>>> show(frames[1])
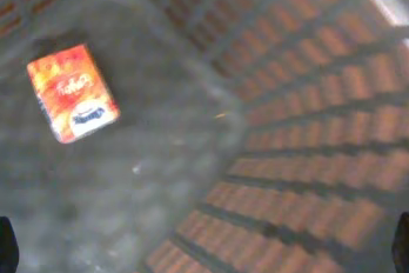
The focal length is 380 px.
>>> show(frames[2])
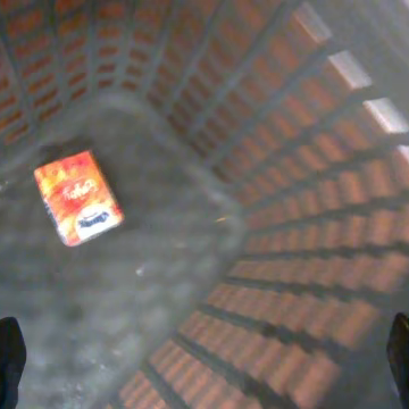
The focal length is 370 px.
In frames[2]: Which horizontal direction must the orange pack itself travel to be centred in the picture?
right
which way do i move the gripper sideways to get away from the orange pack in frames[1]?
right
